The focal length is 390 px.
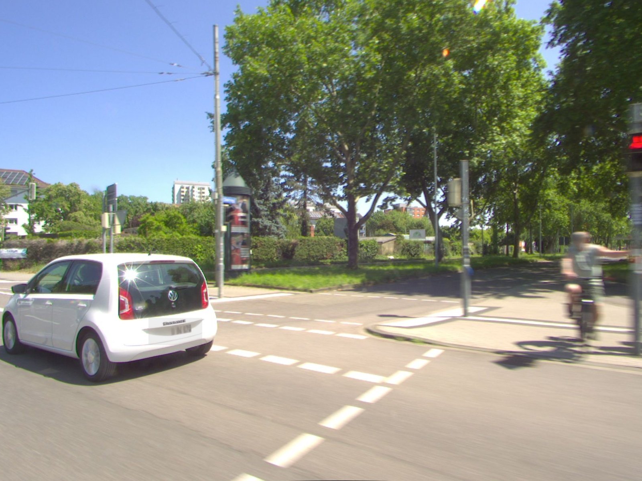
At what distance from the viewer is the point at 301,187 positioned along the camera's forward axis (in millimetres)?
48589

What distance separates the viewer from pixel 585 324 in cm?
571

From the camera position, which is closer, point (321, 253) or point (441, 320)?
point (441, 320)

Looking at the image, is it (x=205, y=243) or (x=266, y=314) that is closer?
(x=266, y=314)

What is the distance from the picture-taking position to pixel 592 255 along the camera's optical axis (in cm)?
612

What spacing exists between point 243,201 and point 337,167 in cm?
986

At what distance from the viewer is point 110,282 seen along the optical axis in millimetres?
5219

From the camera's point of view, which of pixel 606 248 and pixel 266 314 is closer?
pixel 606 248

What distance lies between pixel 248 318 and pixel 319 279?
8.31m

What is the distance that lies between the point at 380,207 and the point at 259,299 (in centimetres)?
1251

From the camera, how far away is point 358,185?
2363cm

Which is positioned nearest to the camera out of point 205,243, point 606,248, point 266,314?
point 606,248

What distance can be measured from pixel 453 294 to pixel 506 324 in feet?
20.5

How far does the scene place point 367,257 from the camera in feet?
173

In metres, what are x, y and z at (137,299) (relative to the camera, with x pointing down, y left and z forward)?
(0.64, 2.06, 4.50)

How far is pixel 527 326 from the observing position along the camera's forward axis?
25.9 feet

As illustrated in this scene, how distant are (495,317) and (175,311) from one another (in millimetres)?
7316

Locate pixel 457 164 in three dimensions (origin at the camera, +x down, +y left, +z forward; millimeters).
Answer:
(-6099, -11498, 32788)

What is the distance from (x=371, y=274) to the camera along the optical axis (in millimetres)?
20297

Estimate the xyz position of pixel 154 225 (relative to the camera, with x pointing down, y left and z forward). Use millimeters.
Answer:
(-1344, 15578, 37691)

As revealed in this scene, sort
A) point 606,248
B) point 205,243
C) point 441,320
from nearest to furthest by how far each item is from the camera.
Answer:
point 606,248 → point 441,320 → point 205,243

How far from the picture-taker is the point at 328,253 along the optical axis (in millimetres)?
47353

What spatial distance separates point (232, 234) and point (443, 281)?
34.8 ft
